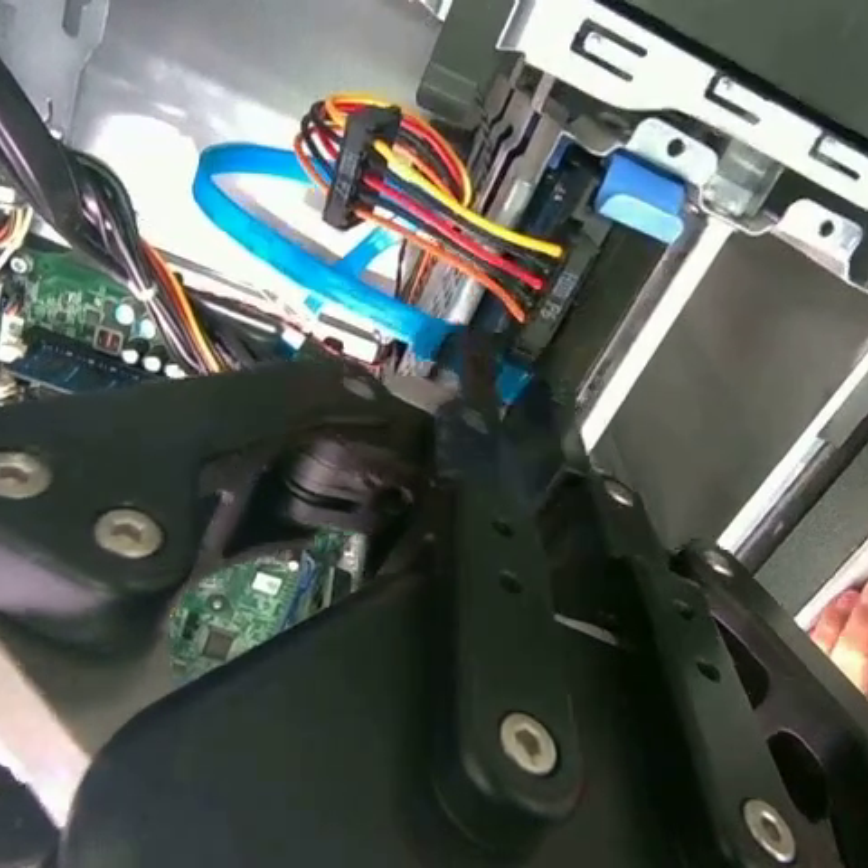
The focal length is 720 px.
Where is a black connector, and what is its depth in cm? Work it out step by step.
Pixel: (373, 125)
Endpoints: (339, 228), (379, 106)
Apparent span = √((379 - 339)² + (228 - 106)²) = 128 px
Actual span ≈ 2.5 cm
Distance = focal length × actual span / apparent span = 720 × 2.5 / 128 = 14.1 cm
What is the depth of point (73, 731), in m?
0.06
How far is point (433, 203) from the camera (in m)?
0.14
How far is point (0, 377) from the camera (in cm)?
29.1
